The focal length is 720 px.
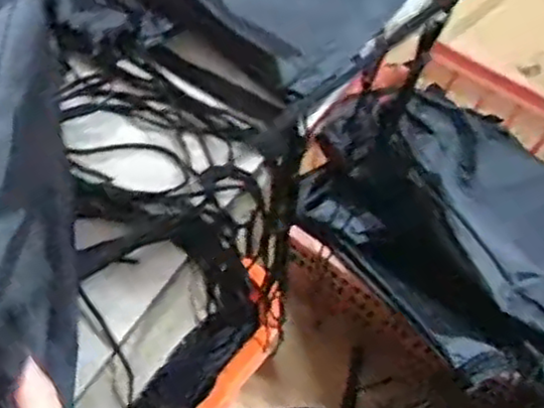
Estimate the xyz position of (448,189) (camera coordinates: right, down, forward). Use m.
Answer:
(0.215, -0.017, 0.891)

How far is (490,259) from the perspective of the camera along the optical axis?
2.910 feet

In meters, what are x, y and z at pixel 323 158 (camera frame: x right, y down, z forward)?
(0.075, -0.066, 1.051)

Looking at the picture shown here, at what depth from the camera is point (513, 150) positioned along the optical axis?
1006mm

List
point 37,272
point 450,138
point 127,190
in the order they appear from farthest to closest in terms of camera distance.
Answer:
1. point 450,138
2. point 127,190
3. point 37,272

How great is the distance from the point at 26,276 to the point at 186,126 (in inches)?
6.95

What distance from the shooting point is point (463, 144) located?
3.219 ft

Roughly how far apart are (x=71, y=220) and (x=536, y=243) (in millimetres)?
657

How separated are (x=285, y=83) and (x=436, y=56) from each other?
0.665 meters

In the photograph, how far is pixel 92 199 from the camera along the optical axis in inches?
19.42

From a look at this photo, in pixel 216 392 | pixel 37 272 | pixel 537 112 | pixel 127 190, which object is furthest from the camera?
pixel 537 112

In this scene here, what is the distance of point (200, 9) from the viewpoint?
526mm

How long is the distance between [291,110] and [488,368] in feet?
1.674

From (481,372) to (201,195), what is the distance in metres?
0.539

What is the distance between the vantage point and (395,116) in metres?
0.935

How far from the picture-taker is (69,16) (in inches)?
21.23

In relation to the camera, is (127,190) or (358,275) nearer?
(127,190)

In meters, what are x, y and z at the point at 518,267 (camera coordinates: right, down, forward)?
(0.303, 0.078, 0.902)

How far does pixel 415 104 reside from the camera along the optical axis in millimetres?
988

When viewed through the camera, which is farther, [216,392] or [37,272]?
[216,392]

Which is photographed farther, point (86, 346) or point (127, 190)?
point (127, 190)

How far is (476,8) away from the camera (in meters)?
1.440

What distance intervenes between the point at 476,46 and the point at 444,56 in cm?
41.9
